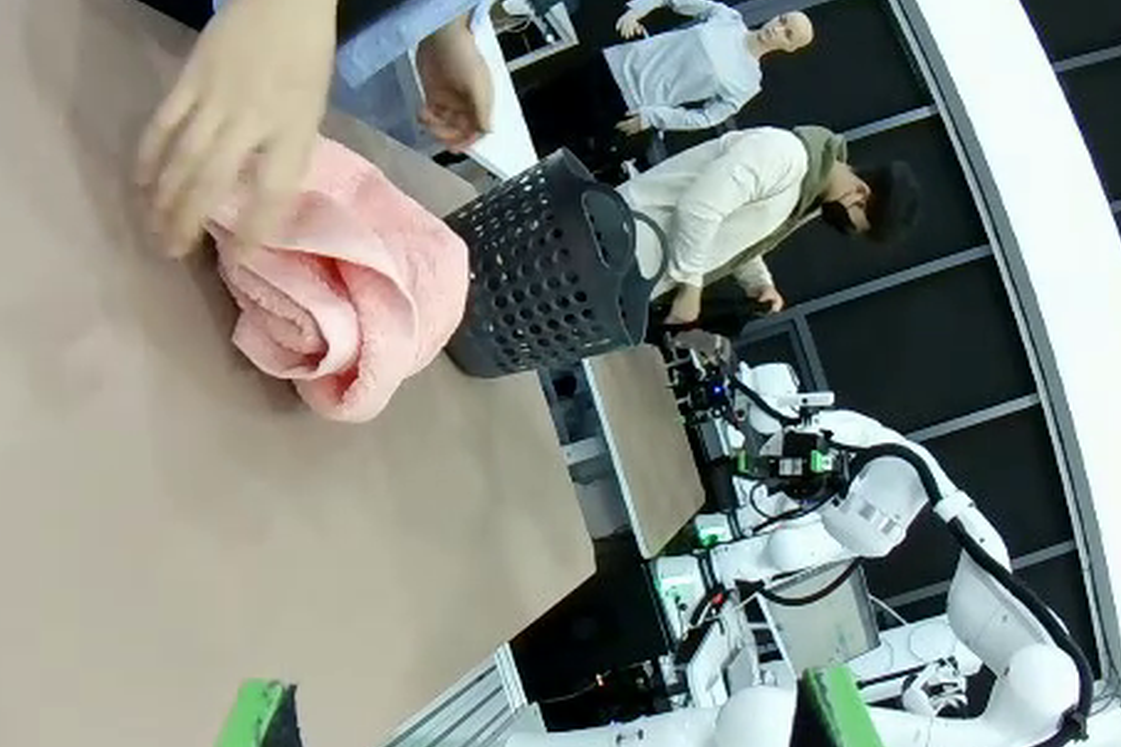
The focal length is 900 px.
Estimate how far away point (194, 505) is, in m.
0.518
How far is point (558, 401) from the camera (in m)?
2.430
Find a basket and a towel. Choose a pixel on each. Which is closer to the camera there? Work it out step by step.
Basket: pixel (558, 295), depth: about 91.4 cm
Towel: pixel (352, 293), depth: about 61.2 cm
Compare the depths: 61.2 < 91.4
Answer: towel
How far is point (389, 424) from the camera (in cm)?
80.3
